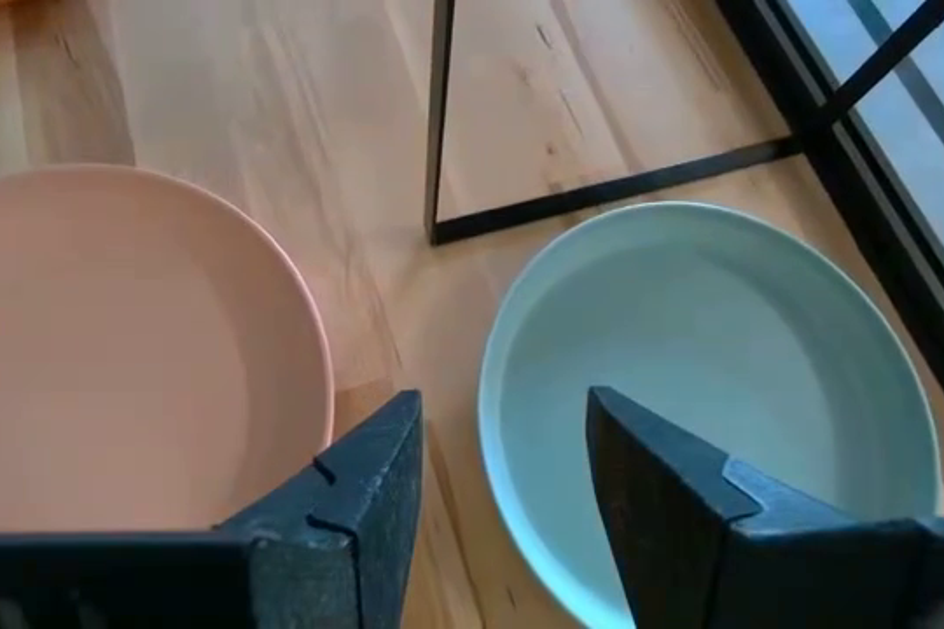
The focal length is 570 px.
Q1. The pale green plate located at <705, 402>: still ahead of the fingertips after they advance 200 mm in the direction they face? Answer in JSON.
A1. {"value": false}

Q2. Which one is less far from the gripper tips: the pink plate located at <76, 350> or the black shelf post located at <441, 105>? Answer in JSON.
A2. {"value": "black shelf post"}

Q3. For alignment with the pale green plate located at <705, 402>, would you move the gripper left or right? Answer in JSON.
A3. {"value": "right"}

